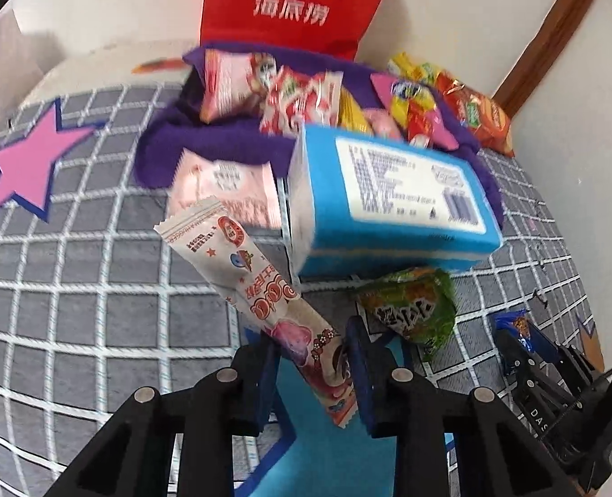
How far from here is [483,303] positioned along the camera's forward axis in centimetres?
21.3

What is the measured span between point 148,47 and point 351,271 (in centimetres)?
45.4

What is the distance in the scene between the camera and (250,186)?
0.610 feet

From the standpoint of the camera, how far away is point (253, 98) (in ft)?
0.709

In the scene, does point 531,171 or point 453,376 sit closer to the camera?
point 453,376

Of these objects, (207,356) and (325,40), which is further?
(325,40)

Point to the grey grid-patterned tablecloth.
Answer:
(71, 283)

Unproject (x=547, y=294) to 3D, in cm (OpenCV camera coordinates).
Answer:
(30.6, 5.7, 24.6)

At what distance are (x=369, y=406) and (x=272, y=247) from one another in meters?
0.133

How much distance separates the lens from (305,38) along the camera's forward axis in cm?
29.4

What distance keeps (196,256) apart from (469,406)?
104mm

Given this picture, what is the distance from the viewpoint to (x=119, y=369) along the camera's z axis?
118 mm

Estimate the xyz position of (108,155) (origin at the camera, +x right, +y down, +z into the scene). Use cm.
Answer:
(-17.1, -8.1, 18.4)

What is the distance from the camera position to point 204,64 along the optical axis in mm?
207

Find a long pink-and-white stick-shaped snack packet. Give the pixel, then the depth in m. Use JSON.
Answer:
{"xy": [250, 283], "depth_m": 0.104}

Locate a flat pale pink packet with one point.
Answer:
(223, 193)

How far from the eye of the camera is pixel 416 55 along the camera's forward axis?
1.418 ft

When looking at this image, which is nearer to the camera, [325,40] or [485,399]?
[485,399]

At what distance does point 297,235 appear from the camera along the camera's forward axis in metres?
0.175

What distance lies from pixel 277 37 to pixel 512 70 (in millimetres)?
605
